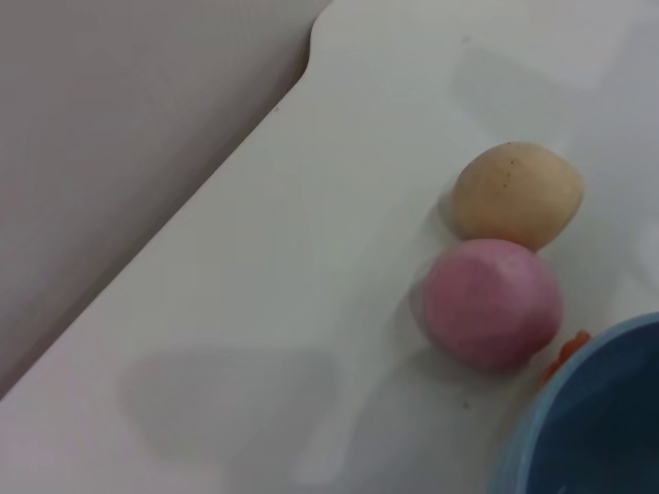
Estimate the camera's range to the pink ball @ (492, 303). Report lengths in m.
0.281 m
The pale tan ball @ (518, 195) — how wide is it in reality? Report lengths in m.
0.061 m
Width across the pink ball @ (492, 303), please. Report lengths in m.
0.062 m
